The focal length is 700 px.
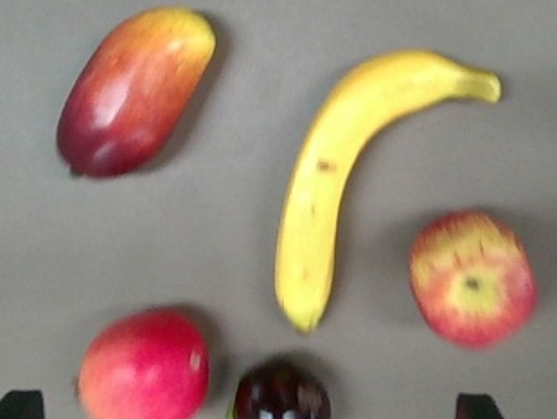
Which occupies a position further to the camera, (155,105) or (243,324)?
(243,324)

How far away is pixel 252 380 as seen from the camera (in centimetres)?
42.7

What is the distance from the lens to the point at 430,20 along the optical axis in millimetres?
414

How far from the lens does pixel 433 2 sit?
1.351 feet

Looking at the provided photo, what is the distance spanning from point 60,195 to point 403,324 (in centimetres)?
24.3

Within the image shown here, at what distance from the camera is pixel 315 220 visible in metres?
0.405

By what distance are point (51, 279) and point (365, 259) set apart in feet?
0.706

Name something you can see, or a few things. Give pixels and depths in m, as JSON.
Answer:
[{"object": "plain red fruit", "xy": [146, 373], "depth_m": 0.415}, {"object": "apple", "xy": [473, 279], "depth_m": 0.372}, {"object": "banana", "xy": [342, 177], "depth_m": 0.403}]

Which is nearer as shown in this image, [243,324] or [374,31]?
[374,31]

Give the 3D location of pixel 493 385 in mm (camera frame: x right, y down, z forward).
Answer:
(135, 110, 442)

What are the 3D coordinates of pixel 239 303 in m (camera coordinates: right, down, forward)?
(-0.025, 0.061, 0.462)

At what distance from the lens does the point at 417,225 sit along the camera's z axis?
1.426ft

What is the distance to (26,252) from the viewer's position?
484 millimetres

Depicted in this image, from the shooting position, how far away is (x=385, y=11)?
418 mm

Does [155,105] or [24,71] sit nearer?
[155,105]

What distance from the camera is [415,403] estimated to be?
45.3 cm

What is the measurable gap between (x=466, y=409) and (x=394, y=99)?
271mm

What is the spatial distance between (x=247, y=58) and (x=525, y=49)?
0.170 metres
